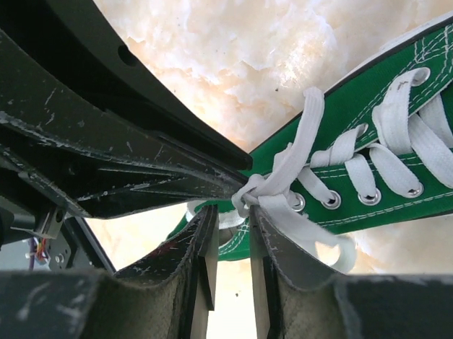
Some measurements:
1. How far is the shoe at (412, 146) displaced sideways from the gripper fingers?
Around 7.6 cm right.
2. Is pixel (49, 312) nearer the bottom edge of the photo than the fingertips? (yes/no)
Yes.
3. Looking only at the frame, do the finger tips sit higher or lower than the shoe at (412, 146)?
The finger tips are lower in the frame.
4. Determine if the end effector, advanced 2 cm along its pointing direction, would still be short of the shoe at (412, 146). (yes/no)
no
